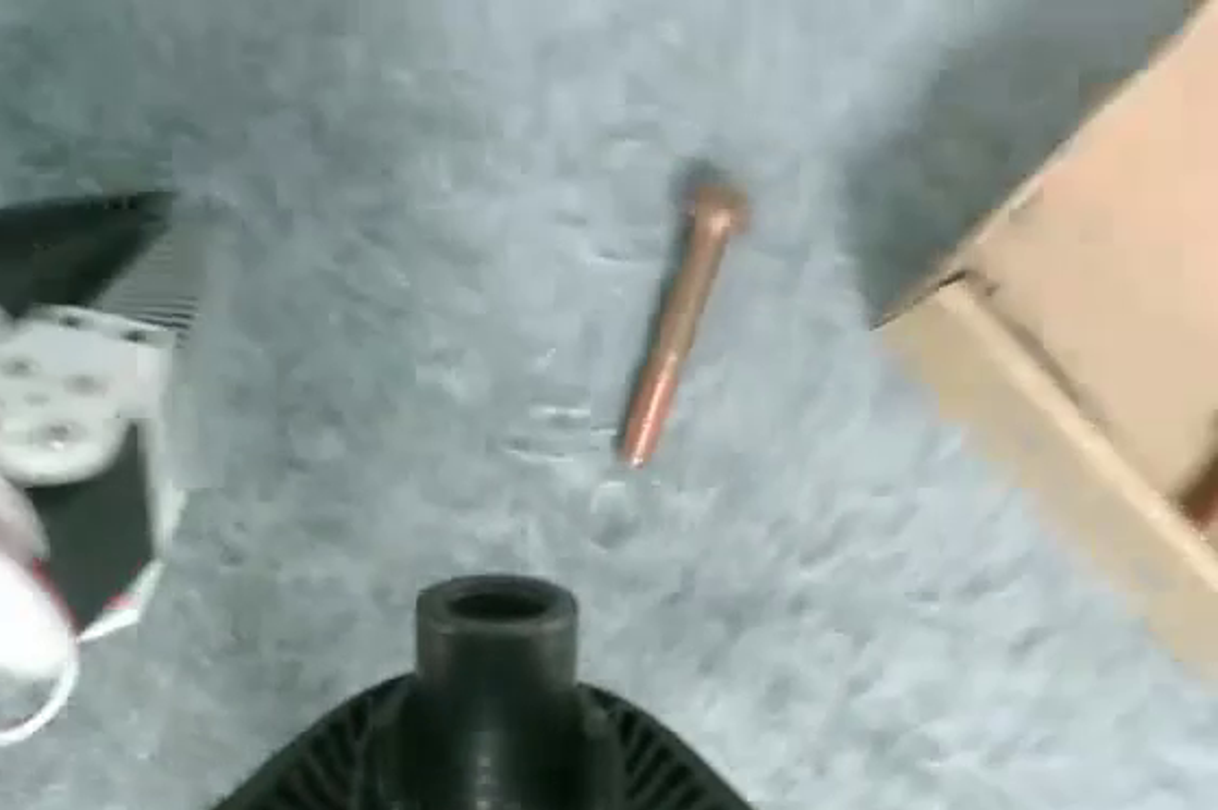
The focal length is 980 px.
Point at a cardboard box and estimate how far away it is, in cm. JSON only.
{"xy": [1066, 412], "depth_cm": 21.0}
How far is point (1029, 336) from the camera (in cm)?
25.4
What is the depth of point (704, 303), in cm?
25.1
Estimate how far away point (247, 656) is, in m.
0.26
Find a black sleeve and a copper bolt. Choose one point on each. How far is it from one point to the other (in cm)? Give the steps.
Black sleeve: at (497, 645), depth ≈ 10.9 cm
Copper bolt: at (676, 325), depth ≈ 24.9 cm
Difference across the image ≈ 7.4 cm
Depth difference = 24.9 - 10.9 = 14.0 cm
Distance = √(difference across the image² + depth difference²) = √(7.4² + 14.0²) = 15.8 cm
